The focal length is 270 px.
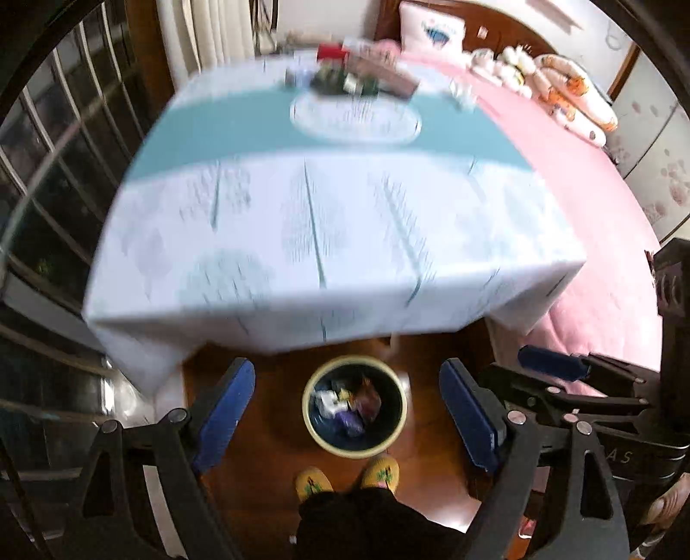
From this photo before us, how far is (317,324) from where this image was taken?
281 millimetres

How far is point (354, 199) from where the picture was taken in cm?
26.5

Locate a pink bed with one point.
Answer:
[604, 224]

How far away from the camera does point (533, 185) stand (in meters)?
0.327

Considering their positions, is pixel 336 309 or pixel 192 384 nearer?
pixel 336 309

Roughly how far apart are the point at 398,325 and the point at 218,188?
0.277m

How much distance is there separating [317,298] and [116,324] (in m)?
0.212

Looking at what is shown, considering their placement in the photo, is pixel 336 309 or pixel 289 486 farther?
pixel 289 486

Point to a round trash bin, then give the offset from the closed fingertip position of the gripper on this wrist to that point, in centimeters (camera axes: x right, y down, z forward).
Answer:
(355, 406), offset (3.5, 30.6, 60.2)

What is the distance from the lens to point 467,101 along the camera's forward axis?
1.268 ft

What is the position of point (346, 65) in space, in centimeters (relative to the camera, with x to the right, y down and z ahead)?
(0.6, -40.4, 34.9)

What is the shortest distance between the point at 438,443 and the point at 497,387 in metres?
0.822

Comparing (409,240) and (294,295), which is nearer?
(294,295)

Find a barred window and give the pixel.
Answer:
[56, 172]

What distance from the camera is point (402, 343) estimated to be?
880mm

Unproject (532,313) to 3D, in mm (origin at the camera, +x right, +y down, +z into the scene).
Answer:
(348, 43, 400)

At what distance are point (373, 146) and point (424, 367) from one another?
2.458ft

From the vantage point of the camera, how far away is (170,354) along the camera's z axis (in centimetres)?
30.5

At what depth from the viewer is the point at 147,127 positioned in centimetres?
58.2

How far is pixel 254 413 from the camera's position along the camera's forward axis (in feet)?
2.462
